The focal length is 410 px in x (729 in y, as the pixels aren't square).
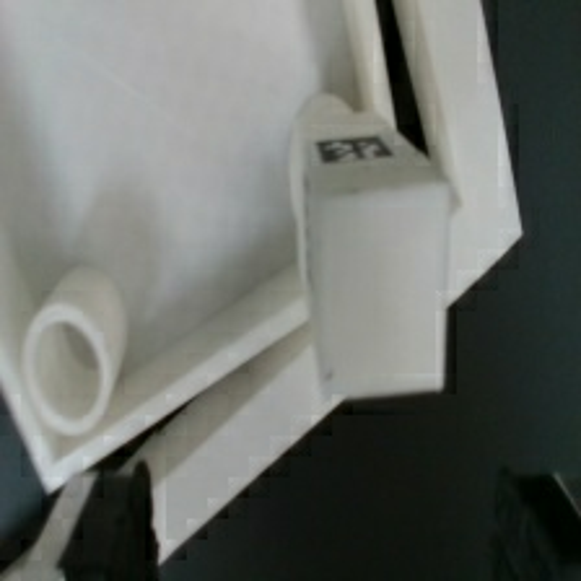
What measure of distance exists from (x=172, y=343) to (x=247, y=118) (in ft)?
0.225

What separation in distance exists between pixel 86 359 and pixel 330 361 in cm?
13.7

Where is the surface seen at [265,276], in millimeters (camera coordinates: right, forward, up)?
(-13, 187, 3)

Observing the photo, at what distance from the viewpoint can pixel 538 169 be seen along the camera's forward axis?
0.626 ft

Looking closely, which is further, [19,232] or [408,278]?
[19,232]

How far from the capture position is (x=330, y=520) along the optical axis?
0.740ft

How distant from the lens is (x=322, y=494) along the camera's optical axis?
0.726 ft

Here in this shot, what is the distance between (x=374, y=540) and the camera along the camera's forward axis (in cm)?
23.1

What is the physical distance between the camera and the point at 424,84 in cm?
16.2

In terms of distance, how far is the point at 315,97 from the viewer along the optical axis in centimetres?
17.0

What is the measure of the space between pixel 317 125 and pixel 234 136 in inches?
1.69

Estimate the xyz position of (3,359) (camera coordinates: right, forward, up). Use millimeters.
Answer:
(-114, 160, -16)

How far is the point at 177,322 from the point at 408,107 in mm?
117

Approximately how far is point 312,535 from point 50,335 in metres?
0.141

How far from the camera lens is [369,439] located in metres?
0.216

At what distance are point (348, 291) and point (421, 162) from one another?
0.027 m

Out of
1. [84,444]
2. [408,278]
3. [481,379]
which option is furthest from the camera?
[481,379]

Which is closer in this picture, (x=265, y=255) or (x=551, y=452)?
(x=265, y=255)

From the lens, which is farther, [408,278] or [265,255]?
[265,255]

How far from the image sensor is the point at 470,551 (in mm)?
238

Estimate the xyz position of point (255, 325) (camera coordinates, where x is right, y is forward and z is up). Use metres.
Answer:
(-0.016, 0.166, -0.009)

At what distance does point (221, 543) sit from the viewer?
0.732 ft

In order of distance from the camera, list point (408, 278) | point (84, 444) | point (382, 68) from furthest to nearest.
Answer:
1. point (84, 444)
2. point (382, 68)
3. point (408, 278)
